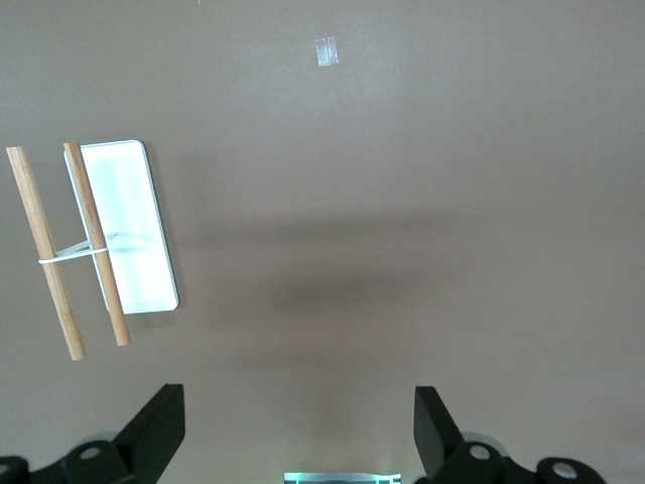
Along the camera's viewing axis, the spot at column 443, row 422 is 12.0 cm out.
The distance between the camera and the spot at column 101, row 377 comes out to 60.9 cm.
The spot at column 75, row 133 is at a depth of 50.8 cm.
Along the camera's viewing axis, the spot at column 626, row 249 is 52.0 cm out.
The estimated depth of the spot at column 479, row 142 from the camera is 49.1 cm.
The spot at column 141, row 157 appears at a camera distance of 50.8 cm.
In the real scene, the spot at column 443, row 422 and the spot at column 256, row 245 are separated by 44.3 cm, point to point.
